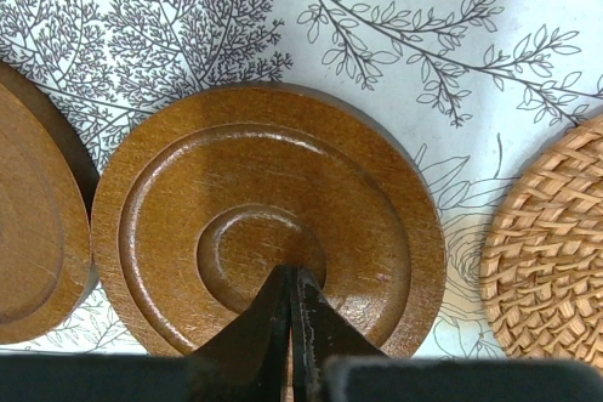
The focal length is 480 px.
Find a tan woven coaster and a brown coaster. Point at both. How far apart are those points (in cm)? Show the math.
Tan woven coaster: at (579, 267), depth ~ 13.6 cm
Brown coaster: at (243, 180), depth ~ 13.6 cm
Difference in the image plane ~ 10.0 cm
Depth difference = 13.6 - 13.6 = 0.0 cm
Straight-line distance = sqrt(difference in the image plane**2 + depth difference**2) = sqrt(10.0**2 + 0.0**2) = 10.0 cm
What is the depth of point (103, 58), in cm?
13.7
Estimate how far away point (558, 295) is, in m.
0.140
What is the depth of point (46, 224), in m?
0.153
